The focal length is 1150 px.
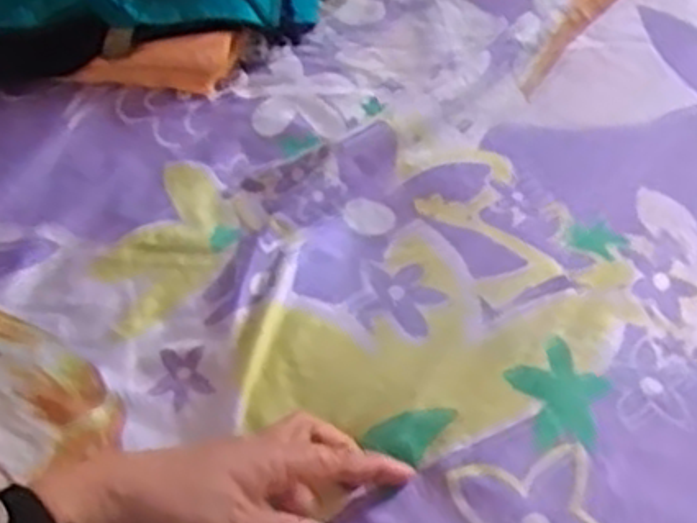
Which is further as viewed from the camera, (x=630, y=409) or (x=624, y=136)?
(x=624, y=136)

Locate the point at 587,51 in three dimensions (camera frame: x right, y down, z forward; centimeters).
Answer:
(16.9, -14.8, 80.1)

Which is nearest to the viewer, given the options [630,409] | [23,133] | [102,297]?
[630,409]

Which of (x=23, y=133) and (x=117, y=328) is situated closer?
(x=117, y=328)

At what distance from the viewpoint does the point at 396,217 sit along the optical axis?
0.734m

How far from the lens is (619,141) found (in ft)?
2.454

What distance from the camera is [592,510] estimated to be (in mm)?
587

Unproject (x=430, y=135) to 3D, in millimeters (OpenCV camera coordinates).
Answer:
(55, -84, 763)

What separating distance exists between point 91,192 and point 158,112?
0.101 meters

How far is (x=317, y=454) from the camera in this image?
0.593 meters

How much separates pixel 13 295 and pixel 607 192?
371 mm

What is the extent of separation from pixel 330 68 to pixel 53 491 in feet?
1.287

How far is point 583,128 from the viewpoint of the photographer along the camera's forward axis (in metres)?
0.760

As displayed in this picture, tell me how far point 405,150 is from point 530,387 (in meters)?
0.197

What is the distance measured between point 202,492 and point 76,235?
0.250m

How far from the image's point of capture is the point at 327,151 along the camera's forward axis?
751 mm

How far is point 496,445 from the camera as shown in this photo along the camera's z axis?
0.621m

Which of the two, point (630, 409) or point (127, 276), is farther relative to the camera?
point (127, 276)

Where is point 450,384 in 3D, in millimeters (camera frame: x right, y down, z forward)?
(56, 67, 645)

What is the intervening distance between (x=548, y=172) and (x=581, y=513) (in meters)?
0.236

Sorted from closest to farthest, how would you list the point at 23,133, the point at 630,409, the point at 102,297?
the point at 630,409 → the point at 102,297 → the point at 23,133

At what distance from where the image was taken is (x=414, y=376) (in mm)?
649

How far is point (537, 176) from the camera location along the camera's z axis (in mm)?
736
